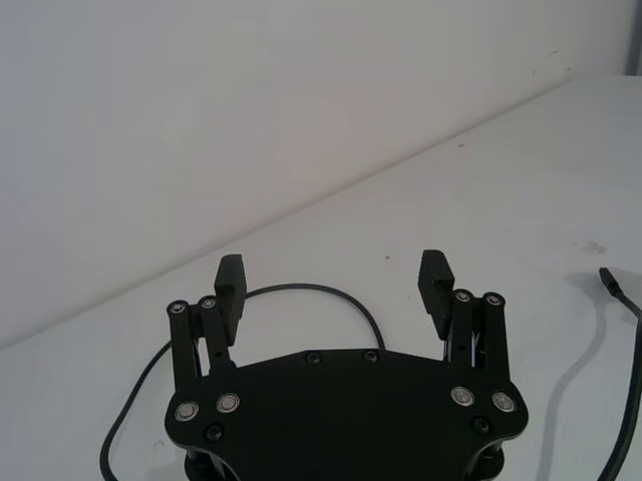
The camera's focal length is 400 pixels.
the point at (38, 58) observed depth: 352 mm
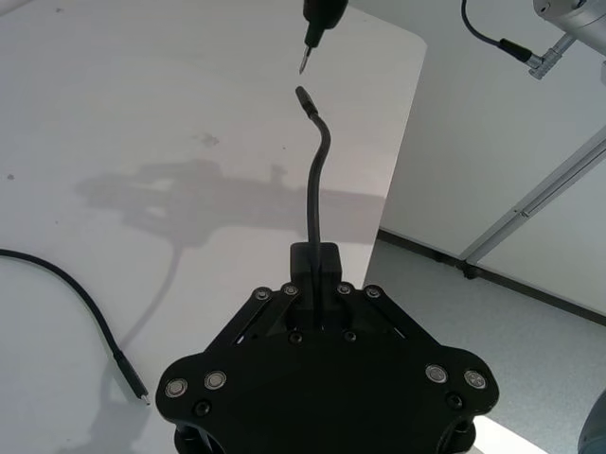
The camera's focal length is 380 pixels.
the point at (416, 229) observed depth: 1358 mm
